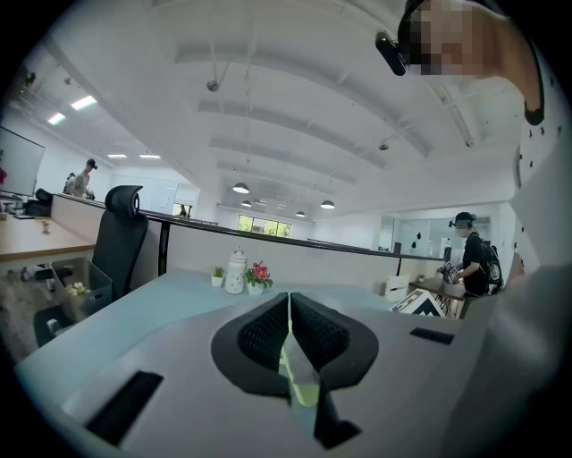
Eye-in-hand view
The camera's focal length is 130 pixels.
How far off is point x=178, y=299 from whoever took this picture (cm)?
Somewhere near 35.6 centimeters.
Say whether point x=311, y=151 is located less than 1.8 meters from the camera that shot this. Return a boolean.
false
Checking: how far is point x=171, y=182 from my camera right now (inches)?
Estimated at 148.1 inches.
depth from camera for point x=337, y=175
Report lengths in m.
Maybe 4.443 meters.
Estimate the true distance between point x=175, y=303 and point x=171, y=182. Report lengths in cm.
They're about 540.9 centimeters apart.
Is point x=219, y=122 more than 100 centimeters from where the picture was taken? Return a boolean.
true
